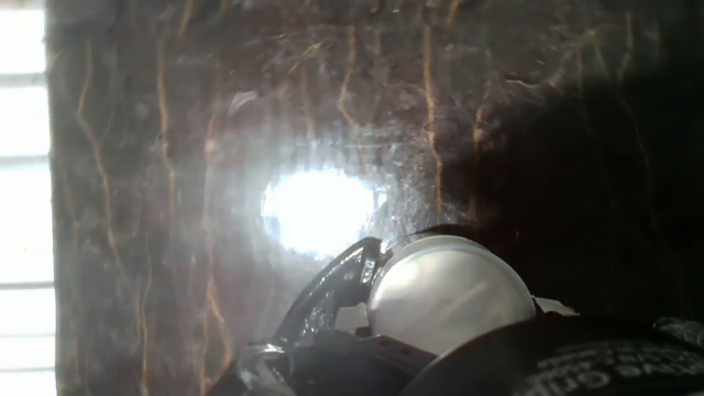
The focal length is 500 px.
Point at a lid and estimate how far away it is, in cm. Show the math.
Position in the image: (451, 295)
Endpoints: (369, 320), (507, 265)
Span in pixels = √((507 − 369)² + (320 − 265)²) = 149 px
Physical span ≈ 6.0 cm
Distance from the camera = focal length × physical span / span in pixels = 500 × 6.0 / 149 = 20.1 cm
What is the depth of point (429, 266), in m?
0.200
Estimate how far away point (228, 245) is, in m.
0.275
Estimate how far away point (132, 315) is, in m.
0.278
